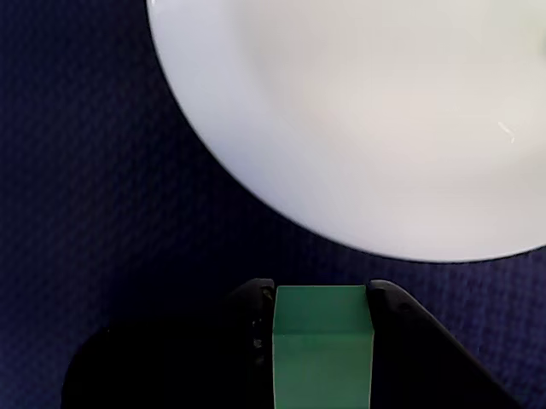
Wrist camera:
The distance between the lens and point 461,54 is 0.196 meters.
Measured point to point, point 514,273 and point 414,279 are 0.054 meters apart.
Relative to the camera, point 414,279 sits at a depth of 0.220 meters.
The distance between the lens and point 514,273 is 0.214 meters.
